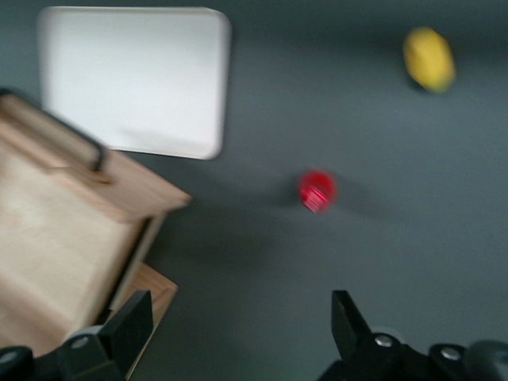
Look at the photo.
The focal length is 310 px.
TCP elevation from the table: 428 millimeters
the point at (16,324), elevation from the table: 259 millimeters
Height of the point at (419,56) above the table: 43 millimeters
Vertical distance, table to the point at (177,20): 0 millimeters
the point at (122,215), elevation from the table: 314 millimeters
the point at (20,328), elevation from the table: 260 millimeters
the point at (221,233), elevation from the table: 0 millimeters
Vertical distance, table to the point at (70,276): 263 millimeters
